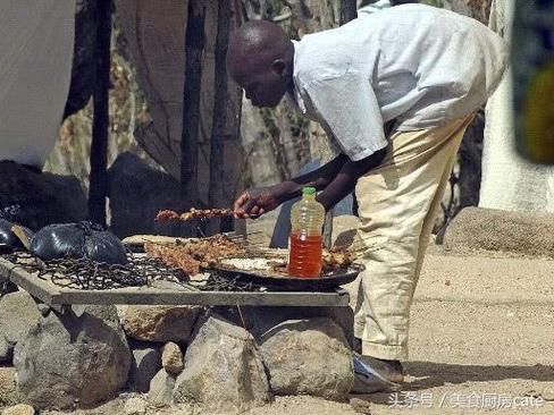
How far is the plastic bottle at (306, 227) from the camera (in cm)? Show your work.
Edge pixels: (308, 186), (304, 278)
True span ~ 35.2 cm
Span in pixels = sqrt((308 - 304)**2 + (278 - 186)**2) = 92 px
Focal length ~ 2290 px
Depth = focal length * true span / span in pixels = 2290 * 35.2 / 92 = 876.2 cm
